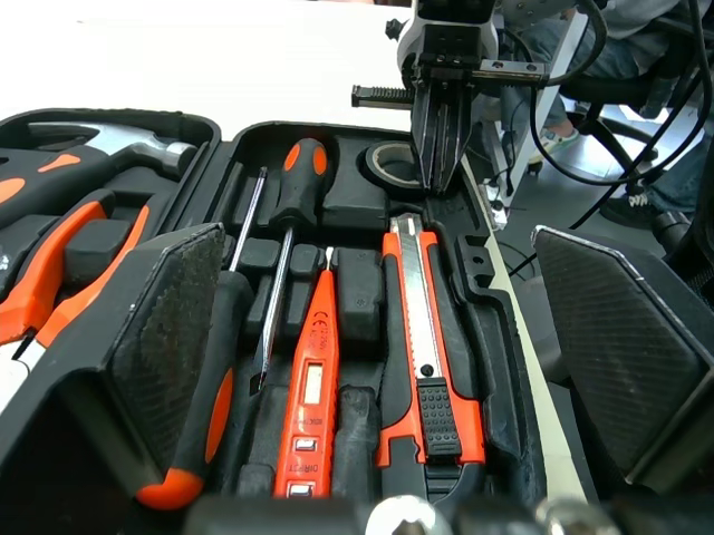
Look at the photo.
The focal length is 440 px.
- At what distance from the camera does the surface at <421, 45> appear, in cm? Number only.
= 24.5
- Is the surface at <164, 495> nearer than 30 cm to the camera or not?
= yes
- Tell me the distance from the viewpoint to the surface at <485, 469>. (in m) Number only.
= 0.146
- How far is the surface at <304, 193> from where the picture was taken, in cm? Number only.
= 23.1
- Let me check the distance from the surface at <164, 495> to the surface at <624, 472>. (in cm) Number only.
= 12.1
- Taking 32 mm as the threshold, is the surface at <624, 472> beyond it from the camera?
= yes
